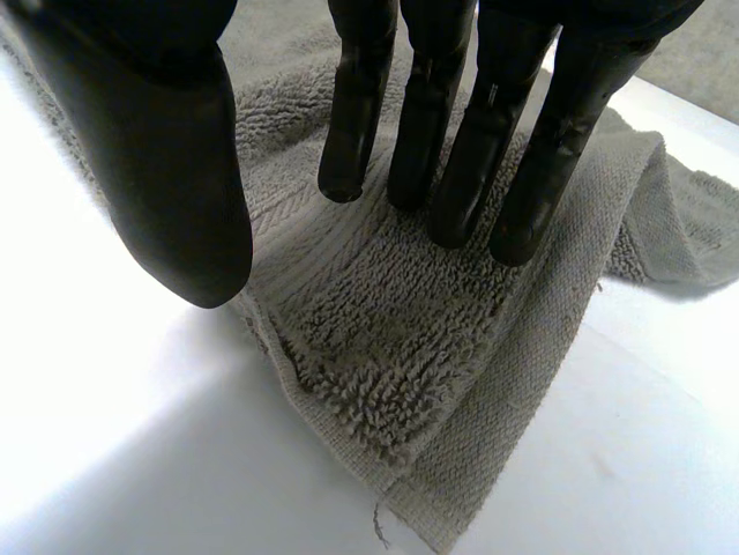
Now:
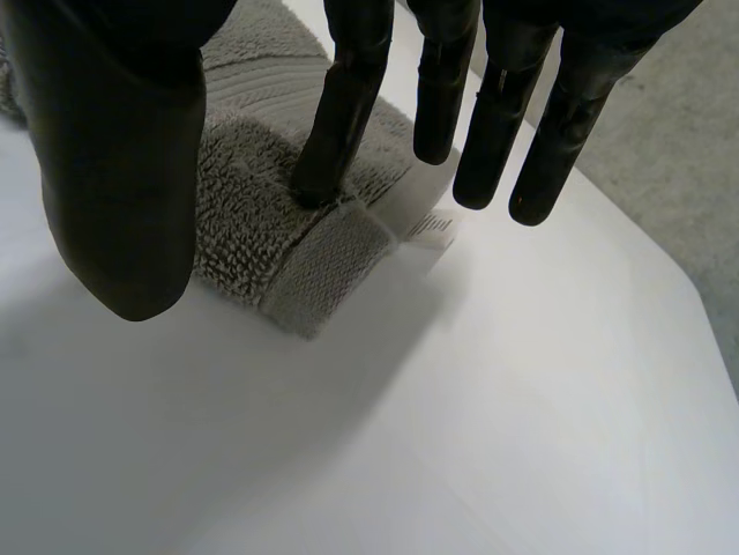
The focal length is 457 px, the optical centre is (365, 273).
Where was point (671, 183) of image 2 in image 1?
out of view
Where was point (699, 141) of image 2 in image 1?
out of view
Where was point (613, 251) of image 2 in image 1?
out of view
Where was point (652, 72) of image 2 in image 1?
out of view
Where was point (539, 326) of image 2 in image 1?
out of view
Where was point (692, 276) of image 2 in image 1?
out of view
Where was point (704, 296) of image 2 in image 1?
out of view
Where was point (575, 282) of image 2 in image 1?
out of view
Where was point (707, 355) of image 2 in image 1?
out of view
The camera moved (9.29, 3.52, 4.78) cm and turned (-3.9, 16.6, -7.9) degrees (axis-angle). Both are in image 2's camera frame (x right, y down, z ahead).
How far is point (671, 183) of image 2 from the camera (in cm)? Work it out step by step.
In image 1: out of view, so can't triangulate
Depth by eye ≈ 54.3 cm
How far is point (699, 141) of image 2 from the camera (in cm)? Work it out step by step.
In image 1: out of view, so can't triangulate
Depth by eye ≈ 51.5 cm
